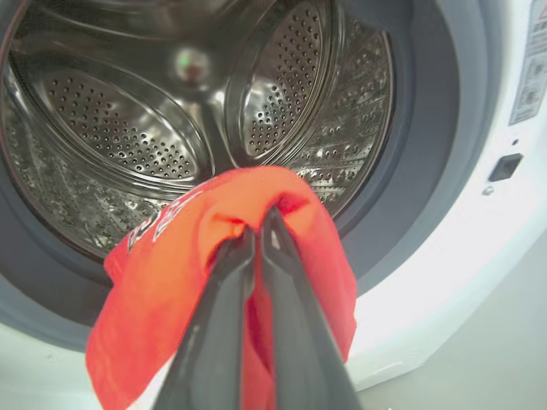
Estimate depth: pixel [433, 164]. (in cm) 24.1
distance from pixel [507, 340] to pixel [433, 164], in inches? 22.3
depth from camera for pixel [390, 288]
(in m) 0.292
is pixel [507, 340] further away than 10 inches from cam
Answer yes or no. Yes
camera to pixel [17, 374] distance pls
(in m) 0.213
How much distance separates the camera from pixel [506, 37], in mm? 142
